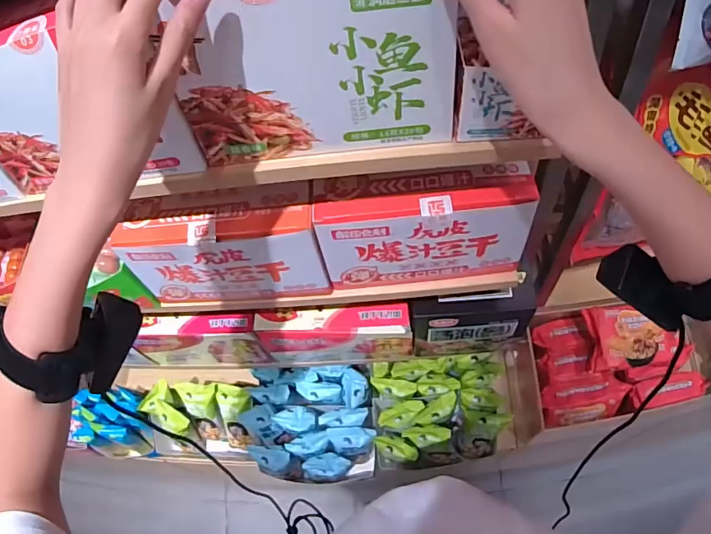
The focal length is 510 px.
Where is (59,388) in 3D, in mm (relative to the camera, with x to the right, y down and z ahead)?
(-173, 75, 255)

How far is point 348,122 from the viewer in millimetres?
329

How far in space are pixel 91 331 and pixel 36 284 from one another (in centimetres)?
5.9

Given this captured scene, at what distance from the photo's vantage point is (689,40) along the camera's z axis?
1.073ft

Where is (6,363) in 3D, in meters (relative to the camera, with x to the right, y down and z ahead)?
(-0.203, 0.061, 0.240)

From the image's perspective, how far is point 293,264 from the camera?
485mm

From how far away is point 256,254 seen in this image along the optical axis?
0.464 meters

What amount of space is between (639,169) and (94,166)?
269 millimetres

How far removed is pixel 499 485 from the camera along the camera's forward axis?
1433 mm

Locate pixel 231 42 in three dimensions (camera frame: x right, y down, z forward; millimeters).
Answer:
(-72, -127, 264)

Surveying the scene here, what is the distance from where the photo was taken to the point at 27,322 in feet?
0.775

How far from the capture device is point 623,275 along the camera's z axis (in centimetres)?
28.0

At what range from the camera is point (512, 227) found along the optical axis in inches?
18.06

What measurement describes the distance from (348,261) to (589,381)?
543 millimetres

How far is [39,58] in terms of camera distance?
0.837 feet
